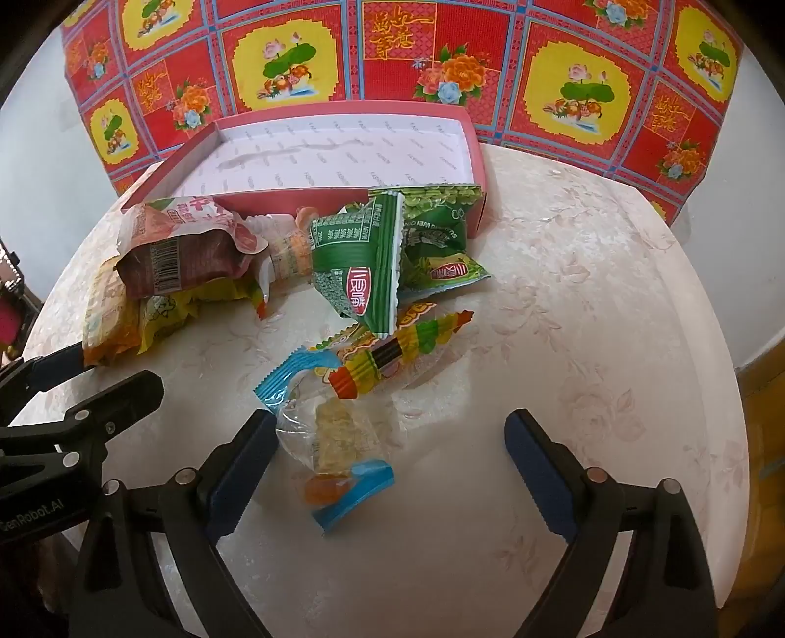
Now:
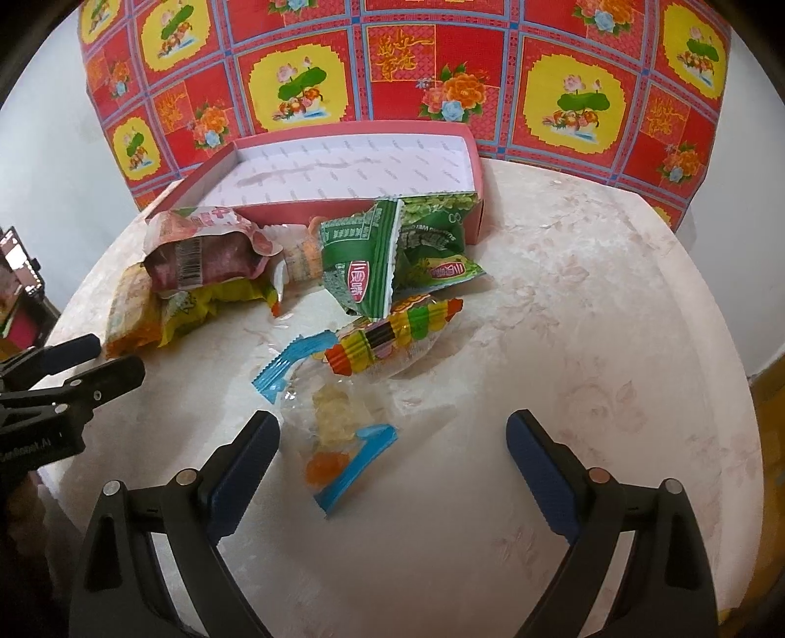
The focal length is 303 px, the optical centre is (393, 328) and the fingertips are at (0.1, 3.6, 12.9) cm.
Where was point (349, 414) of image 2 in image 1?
[351, 437]
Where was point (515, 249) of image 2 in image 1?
[516, 243]
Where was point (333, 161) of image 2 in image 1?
[321, 142]
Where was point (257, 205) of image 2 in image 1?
[240, 194]
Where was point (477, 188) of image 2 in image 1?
[478, 178]
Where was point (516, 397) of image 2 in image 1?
[517, 403]
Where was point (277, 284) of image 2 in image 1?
[263, 283]
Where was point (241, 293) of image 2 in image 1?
[224, 292]
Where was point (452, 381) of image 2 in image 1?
[454, 390]
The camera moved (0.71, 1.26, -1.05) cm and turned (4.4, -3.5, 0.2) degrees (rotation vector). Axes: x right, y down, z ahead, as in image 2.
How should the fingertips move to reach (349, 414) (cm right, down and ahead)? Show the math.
In image 1: (351, 437)
Lens distortion: small
Corrected for the turn = (351, 437) rotated by (-4.4, 3.5, -0.2) degrees = (369, 463)
Parallax in y = 463 - 414 = 49 px
Pixels from centre = 463 - 328 = 135 px
Depth = (focal length × move down - pixels from centre × move ahead) / parallax = (303 × 1.26 - 135 × (-1.05)) / 49 = (381.78 - (-141.75)) / 49 = 523.53 / 49 = 10.7 cm
Right of the camera = (x - centre x) × depth / focal length = (349 - 393) × 10.7 / 303 = -1.6 cm
Down from the camera = (y - centre y) × depth / focal length = (414 - 328) × 10.7 / 303 = 3.0 cm
Offset = (right, down, depth) - fingertips = (-1.6, 3.0, 10.7) - (0.1, 3.6, 12.9) = (-1.7, -0.6, -2.2) cm
Between the fingers? maybe
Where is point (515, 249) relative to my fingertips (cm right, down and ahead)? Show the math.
In image 1: (516, 243)
Lens distortion: small
Corrected for the turn = (516, 243) rotated by (-4.4, 3.5, -0.2) degrees = (535, 265)
Parallax in x = 535 - 515 = 20 px
Pixels from centre = 535 - 393 = 142 px
Depth = (focal length × move right - pixels from centre × move ahead) / parallax = (303 × 0.71 - 142 × (-1.05)) / 20 = (215.13 - (-149.1)) / 20 = 364.23 / 20 = 18.2 cm
Right of the camera ≈ 8.0 cm
Down from the camera ≈ -5.2 cm
Offset = (right, down, depth) - fingertips = (8.0, -5.2, 18.2) - (0.1, 3.6, 12.9) = (7.9, -8.8, 5.3) cm
Between the fingers? no
